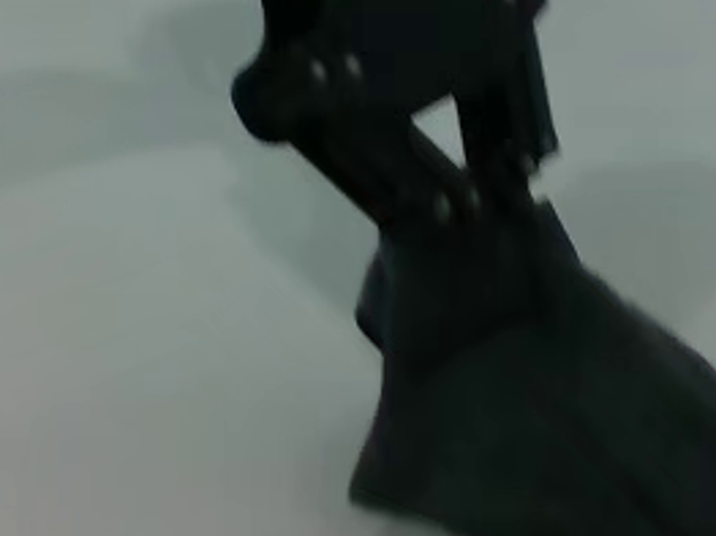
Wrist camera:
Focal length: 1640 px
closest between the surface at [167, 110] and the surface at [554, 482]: surface at [554, 482]
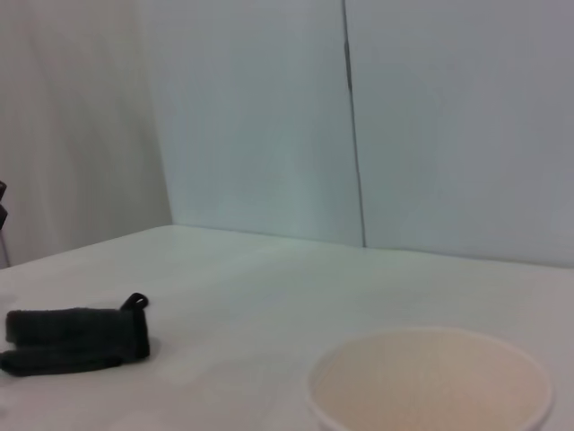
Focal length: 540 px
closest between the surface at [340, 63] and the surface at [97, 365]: surface at [97, 365]
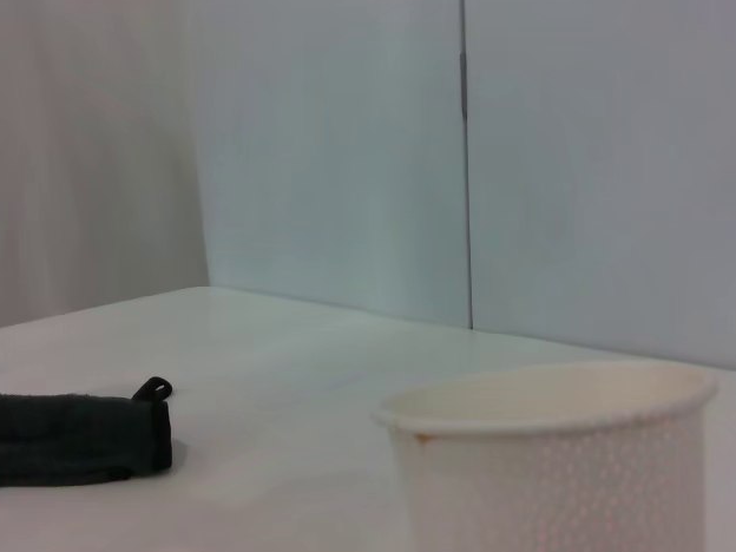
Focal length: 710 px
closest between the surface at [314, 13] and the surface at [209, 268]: surface at [314, 13]
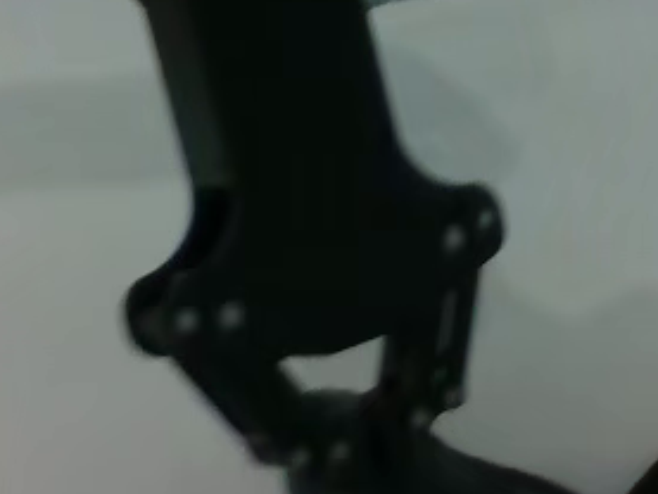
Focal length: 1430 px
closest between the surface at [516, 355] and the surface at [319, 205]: surface at [319, 205]
